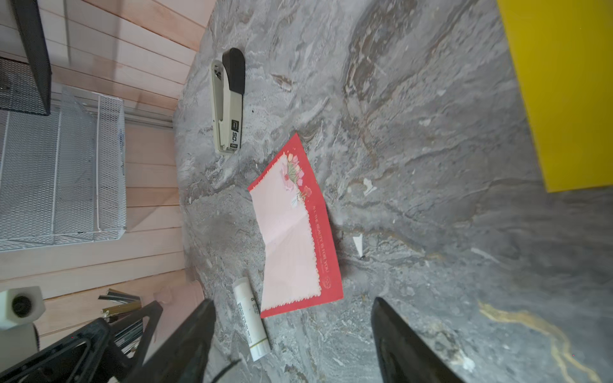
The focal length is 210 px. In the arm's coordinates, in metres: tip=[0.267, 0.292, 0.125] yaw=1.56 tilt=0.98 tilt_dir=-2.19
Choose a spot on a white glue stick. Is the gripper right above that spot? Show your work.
White glue stick: pixel (245, 301)
Where the gripper would land: (399, 260)
Gap right in the picture ~ -0.204 m
Gap up in the picture ~ -0.094 m
Picture right, in the arm's axes = (cos(yaw), sin(yaw)) = (cos(1.56), sin(1.56)) = (0.011, 1.000)
Picture up, in the arm's axes = (-sin(yaw), cos(yaw)) = (-1.000, 0.011)
Move = gap right * picture right + gap up * picture up = -0.204 * (0.011, 1.000) + (-0.094) * (-1.000, 0.011) = (0.092, -0.205) m
Target = tip + move = (0.267, 0.292) + (0.092, -0.205) = (0.359, 0.087) m
Distance to move = sqrt(0.092**2 + (-0.205)**2) = 0.225 m
Lined up (within 0.02 m)? 0.225 >= 0.02, so no
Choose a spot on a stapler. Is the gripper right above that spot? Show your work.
Stapler: pixel (226, 69)
Where the gripper would land: (399, 260)
Gap right in the picture ~ -0.237 m
Gap up in the picture ~ 0.226 m
Picture right, in the arm's axes = (cos(yaw), sin(yaw)) = (cos(1.56), sin(1.56)) = (0.011, 1.000)
Picture up, in the arm's axes = (-sin(yaw), cos(yaw)) = (-1.000, 0.011)
Move = gap right * picture right + gap up * picture up = -0.237 * (0.011, 1.000) + 0.226 * (-1.000, 0.011) = (-0.229, -0.235) m
Target = tip + move = (0.267, 0.292) + (-0.229, -0.235) = (0.038, 0.057) m
Distance to move = sqrt((-0.229)**2 + (-0.235)**2) = 0.328 m
Lined up (within 0.02 m)? 0.328 >= 0.02, so no
